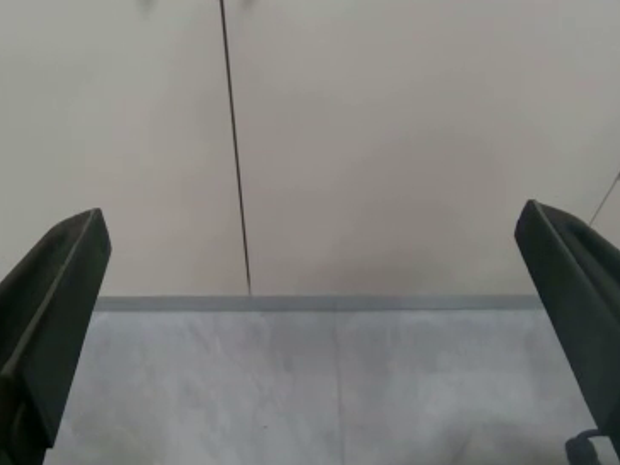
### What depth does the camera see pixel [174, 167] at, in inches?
22.1 in

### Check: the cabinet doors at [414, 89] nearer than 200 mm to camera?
no

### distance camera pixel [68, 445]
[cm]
68.3 cm

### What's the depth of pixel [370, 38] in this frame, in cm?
47.2 cm

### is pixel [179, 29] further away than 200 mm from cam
yes

